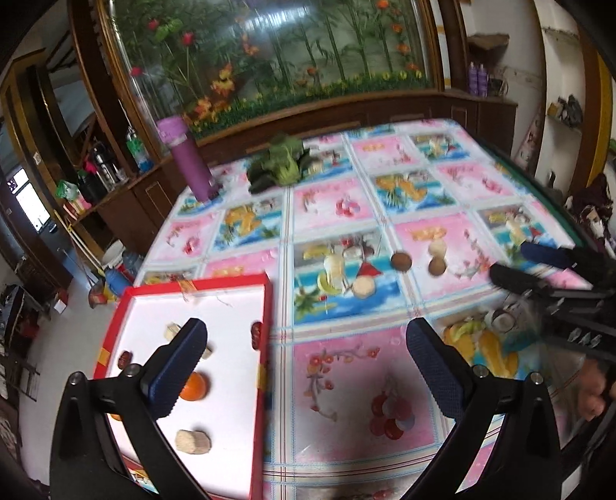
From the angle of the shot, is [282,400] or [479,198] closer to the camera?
[282,400]

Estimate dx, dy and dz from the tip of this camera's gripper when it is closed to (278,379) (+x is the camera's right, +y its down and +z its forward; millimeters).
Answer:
(-26, 87, 73)

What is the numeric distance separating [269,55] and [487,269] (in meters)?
1.31

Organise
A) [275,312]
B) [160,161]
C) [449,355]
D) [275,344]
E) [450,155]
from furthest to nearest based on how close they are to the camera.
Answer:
1. [160,161]
2. [450,155]
3. [275,312]
4. [275,344]
5. [449,355]

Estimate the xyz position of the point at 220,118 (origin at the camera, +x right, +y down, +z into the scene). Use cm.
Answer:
(-46.6, -74.4, 109.2)

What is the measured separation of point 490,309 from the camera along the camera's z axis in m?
0.19

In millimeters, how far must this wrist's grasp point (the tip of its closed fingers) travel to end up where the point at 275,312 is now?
138

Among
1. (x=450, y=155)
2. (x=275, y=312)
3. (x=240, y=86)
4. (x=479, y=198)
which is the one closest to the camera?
(x=275, y=312)

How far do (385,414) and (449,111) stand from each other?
1.50m

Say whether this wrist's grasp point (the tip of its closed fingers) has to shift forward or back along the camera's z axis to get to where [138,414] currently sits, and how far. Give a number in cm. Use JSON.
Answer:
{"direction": "back", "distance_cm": 8.8}

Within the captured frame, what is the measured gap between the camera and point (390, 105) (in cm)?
103.2

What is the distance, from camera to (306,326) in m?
0.24

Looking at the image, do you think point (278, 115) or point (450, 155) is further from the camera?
point (278, 115)

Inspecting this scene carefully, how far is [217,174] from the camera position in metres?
0.60

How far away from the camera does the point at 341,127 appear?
1.12 m

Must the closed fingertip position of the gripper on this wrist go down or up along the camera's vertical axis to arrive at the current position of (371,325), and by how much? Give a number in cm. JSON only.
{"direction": "down", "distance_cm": 3.7}

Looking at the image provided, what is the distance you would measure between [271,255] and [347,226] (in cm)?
11.4

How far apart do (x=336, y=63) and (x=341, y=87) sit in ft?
0.51

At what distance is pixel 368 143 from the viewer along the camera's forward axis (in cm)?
48.9

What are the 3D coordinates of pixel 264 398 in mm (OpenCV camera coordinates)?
(-38, 134, 187)

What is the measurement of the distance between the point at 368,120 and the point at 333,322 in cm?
120.8

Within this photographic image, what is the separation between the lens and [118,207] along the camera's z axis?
1140mm

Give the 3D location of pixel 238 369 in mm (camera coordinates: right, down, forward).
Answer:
(-68, 118, 214)

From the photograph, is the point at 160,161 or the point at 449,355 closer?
the point at 449,355

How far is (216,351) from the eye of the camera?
0.23 metres

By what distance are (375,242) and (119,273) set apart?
1.70m

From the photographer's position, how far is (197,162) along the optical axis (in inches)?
17.74
